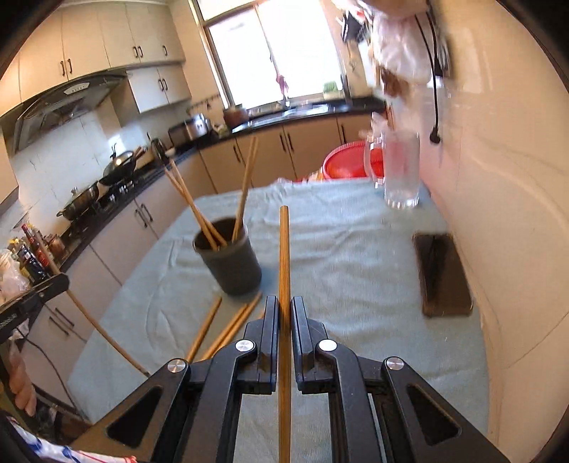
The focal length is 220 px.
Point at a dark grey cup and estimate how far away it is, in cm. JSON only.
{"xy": [234, 266], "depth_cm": 30.4}
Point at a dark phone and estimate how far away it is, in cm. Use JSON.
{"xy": [445, 293], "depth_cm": 23.1}
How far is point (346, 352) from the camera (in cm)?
7.5
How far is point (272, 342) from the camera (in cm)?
8.3
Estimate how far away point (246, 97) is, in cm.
175.9
